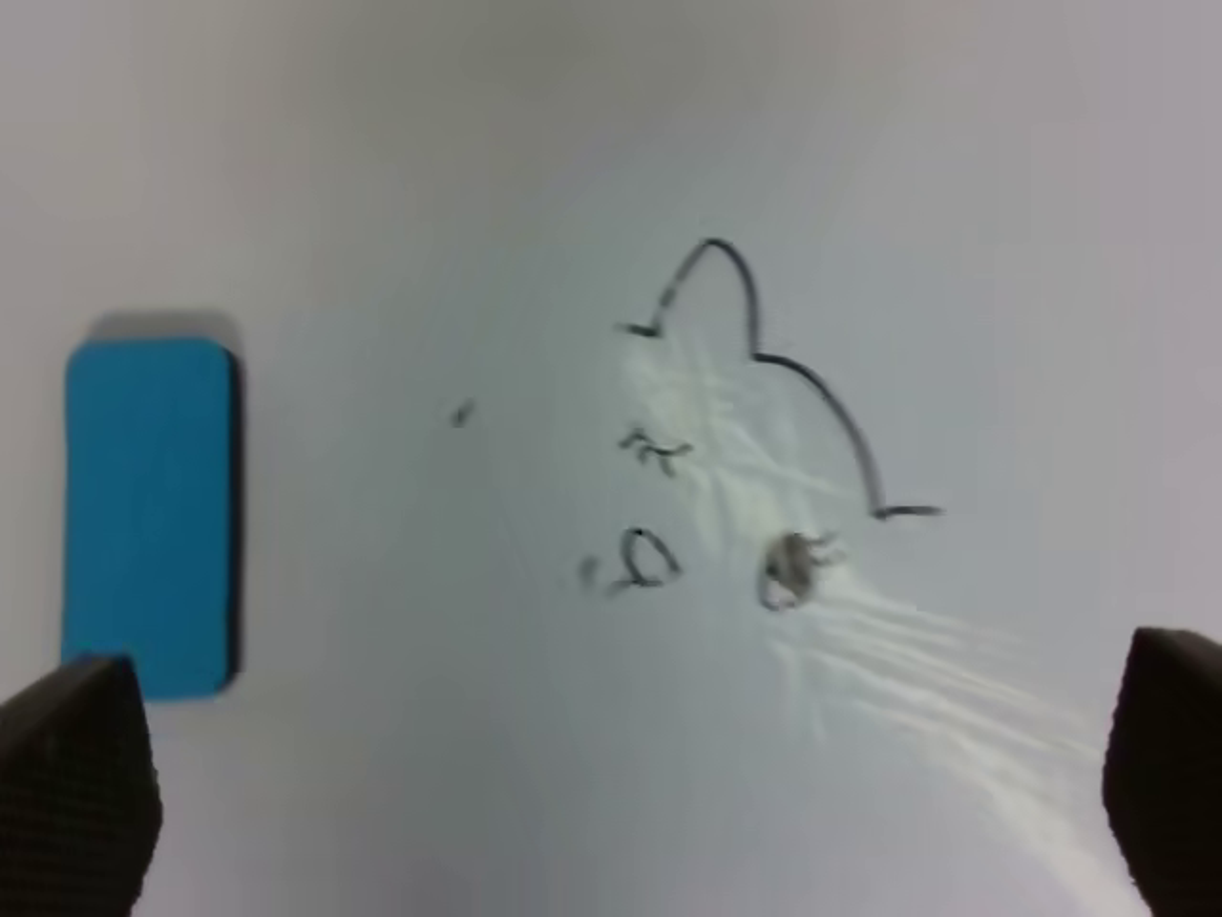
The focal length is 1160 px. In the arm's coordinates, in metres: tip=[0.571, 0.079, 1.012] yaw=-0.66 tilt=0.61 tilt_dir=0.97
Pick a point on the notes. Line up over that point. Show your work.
Notes: at (663, 453)
Going straight down, the gripper lands at: (629, 723)
Gap right in the picture ≈ 0.010 m
Gap up in the picture ≈ 0.079 m
Picture right, in the arm's axes = (cos(yaw), sin(yaw)) = (cos(-0.66), sin(-0.66)) = (0.790, -0.613)
Picture up, in the arm's axes = (-sin(yaw), cos(yaw)) = (0.613, 0.790)
Move = gap right × picture right + gap up × picture up = 0.010 × (0.790, -0.613) + 0.079 × (0.613, 0.790) = (0.056, 0.056) m
Goal = tip + move = (0.571, 0.079) + (0.056, 0.056) = (0.627, 0.135) m
Distance to move = √(0.056² + 0.056²) = 0.079 m
Lined up already (within 0.02 m)? 0.079 ≥ 0.02, so no
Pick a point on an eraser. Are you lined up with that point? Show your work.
Eraser: at (151, 512)
Going straight down, the gripper lands at: (629, 723)
Gap right in the picture ≈ -0.138 m
Gap up in the picture ≈ 0.060 m
Picture right, in the arm's axes = (cos(yaw), sin(yaw)) = (cos(-0.66), sin(-0.66)) = (0.790, -0.613)
Picture up, in the arm's axes = (-sin(yaw), cos(yaw)) = (0.613, 0.790)
Move = gap right × picture right + gap up × picture up = -0.138 × (0.790, -0.613) + 0.060 × (0.613, 0.790) = (-0.072, 0.132) m
Goal = tip + move = (0.571, 0.079) + (-0.072, 0.132) = (0.499, 0.211) m
Distance to move = √((-0.072)² + 0.132²) = 0.150 m
Lined up (within 0.02 m)? 0.150 ≥ 0.02, so no
